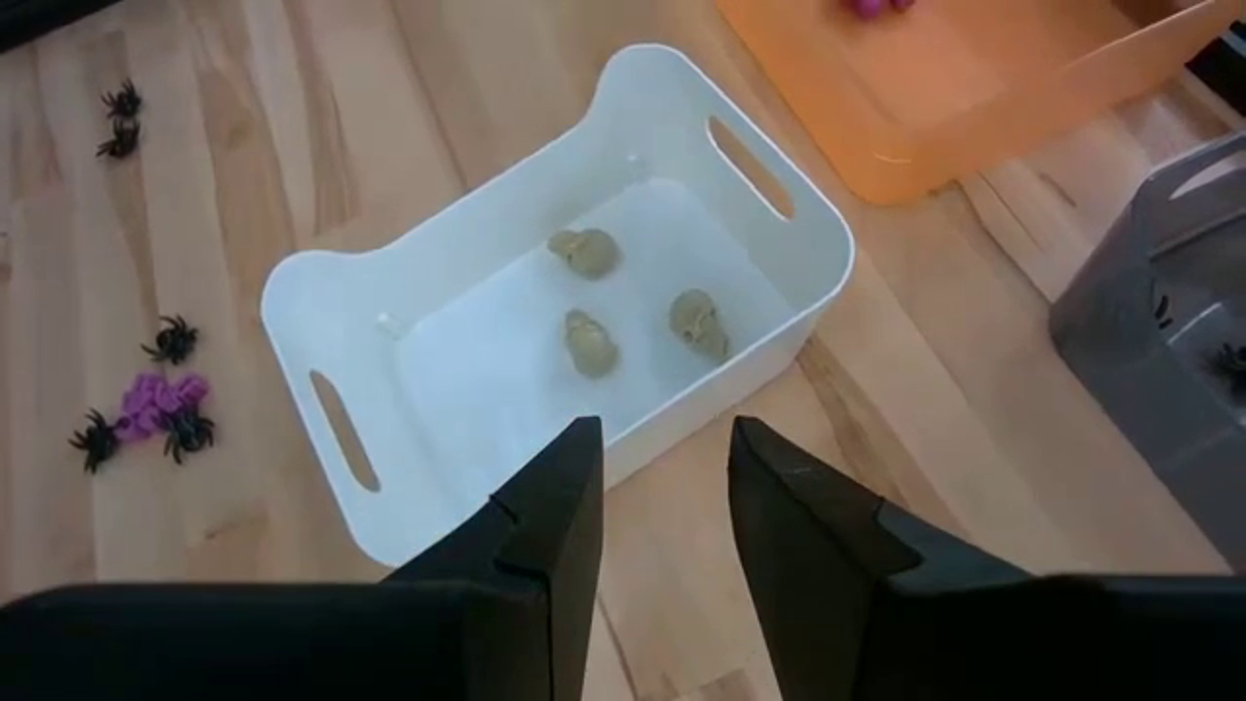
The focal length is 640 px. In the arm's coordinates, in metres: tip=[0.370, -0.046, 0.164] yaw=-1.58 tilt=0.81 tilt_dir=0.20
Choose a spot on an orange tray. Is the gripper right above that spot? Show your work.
Orange tray: at (931, 88)
Going straight down, the gripper lands at: (730, 557)
Gap right in the picture ≈ 0.117 m
Gap up in the picture ≈ 0.225 m
Picture right, in the arm's axes = (cos(yaw), sin(yaw)) = (cos(-1.58), sin(-1.58)) = (-0.009, -1.000)
Picture up, in the arm's axes = (-sin(yaw), cos(yaw)) = (1.000, -0.009)
Move = gap right · picture right + gap up · picture up = 0.117 · (-0.009, -1.000) + 0.225 · (1.000, -0.009) = (0.224, -0.119) m
Goal = tip + move = (0.370, -0.046) + (0.224, -0.119) = (0.594, -0.165) m
Length of the move = √(0.224² + (-0.119)²) = 0.254 m
Lined up (within 0.02 m)? 0.254 ≥ 0.02, so no
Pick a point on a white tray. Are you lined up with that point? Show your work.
White tray: at (421, 320)
Going straight down, the gripper lands at: (730, 557)
Gap right in the picture ≈ -0.143 m
Gap up in the picture ≈ 0.113 m
Picture right, in the arm's axes = (cos(yaw), sin(yaw)) = (cos(-1.58), sin(-1.58)) = (-0.009, -1.000)
Picture up, in the arm's axes = (-sin(yaw), cos(yaw)) = (1.000, -0.009)
Move = gap right · picture right + gap up · picture up = -0.143 · (-0.009, -1.000) + 0.113 · (1.000, -0.009) = (0.114, 0.142) m
Goal = tip + move = (0.370, -0.046) + (0.114, 0.142) = (0.484, 0.096) m
Length of the move = √(0.114² + 0.142²) = 0.182 m
Lined up (within 0.02 m)? 0.182 ≥ 0.02, so no
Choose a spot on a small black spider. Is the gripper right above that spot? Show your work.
Small black spider: at (176, 339)
Going straight down, the gripper lands at: (730, 557)
Gap right in the picture ≈ -0.286 m
Gap up in the picture ≈ 0.113 m
Picture right, in the arm's axes = (cos(yaw), sin(yaw)) = (cos(-1.58), sin(-1.58)) = (-0.009, -1.000)
Picture up, in the arm's axes = (-sin(yaw), cos(yaw)) = (1.000, -0.009)
Move = gap right · picture right + gap up · picture up = -0.286 · (-0.009, -1.000) + 0.113 · (1.000, -0.009) = (0.116, 0.285) m
Goal = tip + move = (0.370, -0.046) + (0.116, 0.285) = (0.486, 0.239) m
Length of the move = √(0.116² + 0.285²) = 0.308 m
Lined up (within 0.02 m)? 0.308 ≥ 0.02, so no
